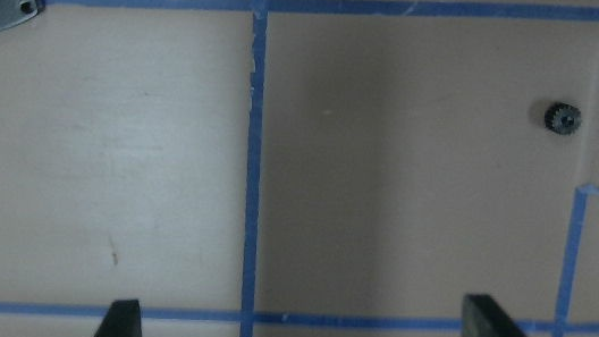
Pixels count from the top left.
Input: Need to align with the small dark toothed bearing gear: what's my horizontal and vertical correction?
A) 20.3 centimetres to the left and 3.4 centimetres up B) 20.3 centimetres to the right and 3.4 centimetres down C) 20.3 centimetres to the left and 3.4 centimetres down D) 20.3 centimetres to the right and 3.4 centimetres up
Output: D)
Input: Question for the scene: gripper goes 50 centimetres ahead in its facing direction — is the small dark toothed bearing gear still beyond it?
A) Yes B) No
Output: B)
